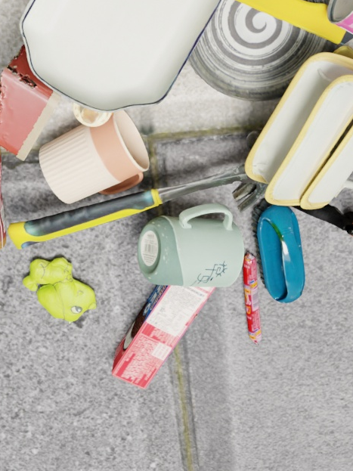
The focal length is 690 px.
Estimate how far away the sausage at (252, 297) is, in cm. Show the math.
Opposite edges: (249, 252), (253, 342)
Actual size across the view ≈ 12.2 cm
Size in the image = √((253 - 249)² + (342 - 252)²) = 90 px
Depth = focal length × actual size / size in the image = 690 × 12.2 / 90 = 93.5 cm
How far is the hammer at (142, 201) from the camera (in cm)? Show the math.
Opposite edges: (9, 237), (243, 167)
Actual size across the view ≈ 29.1 cm
Size in the image = √((243 - 9)² + (237 - 167)²) = 244 px
Depth = focal length × actual size / size in the image = 690 × 29.1 / 244 = 82.3 cm
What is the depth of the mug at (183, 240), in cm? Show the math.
Opposite edges: (138, 245), (244, 245)
Actual size across the view ≈ 12.5 cm
Size in the image = 244 - 138 = 106 px
Depth = focal length × actual size / size in the image = 690 × 12.5 / 106 = 81.4 cm
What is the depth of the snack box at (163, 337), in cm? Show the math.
Opposite edges: (186, 287), (124, 380)
Actual size across the view ≈ 15.2 cm
Size in the image = √((186 - 124)² + (380 - 287)²) = 112 px
Depth = focal length × actual size / size in the image = 690 × 15.2 / 112 = 93.6 cm
